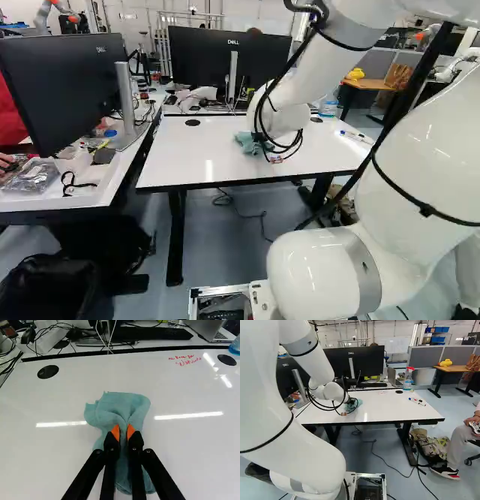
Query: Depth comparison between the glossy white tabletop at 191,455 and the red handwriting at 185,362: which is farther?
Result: the red handwriting
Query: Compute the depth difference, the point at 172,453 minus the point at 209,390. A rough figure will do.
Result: approximately -9 centimeters
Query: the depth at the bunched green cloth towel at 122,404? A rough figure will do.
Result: approximately 22 centimeters
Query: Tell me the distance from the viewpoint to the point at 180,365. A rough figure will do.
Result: approximately 39 centimeters
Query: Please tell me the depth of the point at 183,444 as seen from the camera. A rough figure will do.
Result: approximately 23 centimeters
